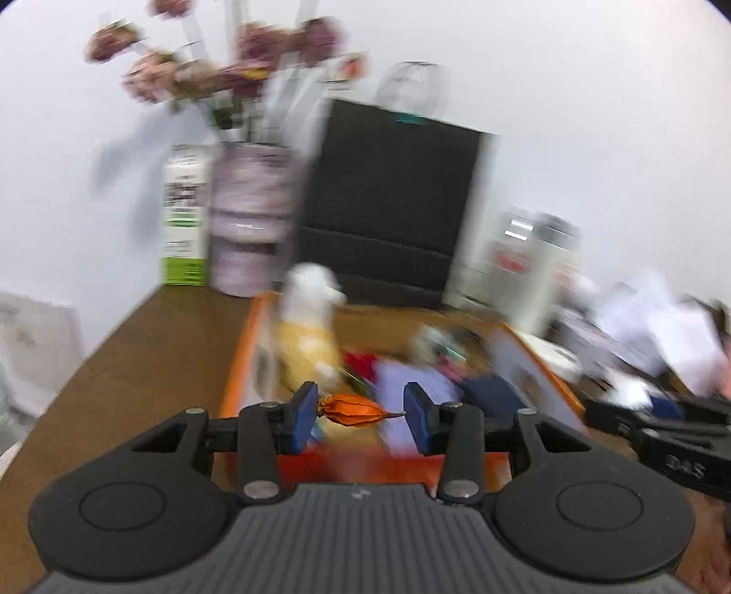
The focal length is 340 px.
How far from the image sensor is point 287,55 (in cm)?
32.2

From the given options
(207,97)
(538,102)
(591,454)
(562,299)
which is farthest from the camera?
(562,299)

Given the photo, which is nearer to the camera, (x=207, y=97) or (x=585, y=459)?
(x=585, y=459)

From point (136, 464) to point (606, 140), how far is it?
0.84 meters

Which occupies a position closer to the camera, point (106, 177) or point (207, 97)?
point (207, 97)

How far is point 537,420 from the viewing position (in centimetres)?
8.5

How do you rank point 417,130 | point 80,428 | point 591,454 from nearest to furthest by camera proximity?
point 591,454, point 80,428, point 417,130

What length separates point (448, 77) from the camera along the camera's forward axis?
0.49 meters

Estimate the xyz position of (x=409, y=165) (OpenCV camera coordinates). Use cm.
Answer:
(6.8, -20.4, 46.3)

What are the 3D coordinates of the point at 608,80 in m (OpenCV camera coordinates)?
(0.535, -0.490, 0.470)

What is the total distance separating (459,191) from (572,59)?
0.44 meters

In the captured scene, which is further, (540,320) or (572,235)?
(540,320)

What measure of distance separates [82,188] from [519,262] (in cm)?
90.8

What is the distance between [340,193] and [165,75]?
29.8 cm

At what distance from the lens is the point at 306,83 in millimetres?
480

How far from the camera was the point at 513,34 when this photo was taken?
444 millimetres

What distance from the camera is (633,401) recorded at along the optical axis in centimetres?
42.6

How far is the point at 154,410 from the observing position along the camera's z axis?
0.901 ft

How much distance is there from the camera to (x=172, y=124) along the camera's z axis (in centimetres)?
49.1

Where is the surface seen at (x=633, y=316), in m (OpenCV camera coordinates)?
(0.660, 0.026, 0.637)

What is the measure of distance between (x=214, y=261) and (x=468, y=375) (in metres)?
0.42

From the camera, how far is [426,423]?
102mm

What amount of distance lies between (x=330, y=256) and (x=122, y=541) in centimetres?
48.6
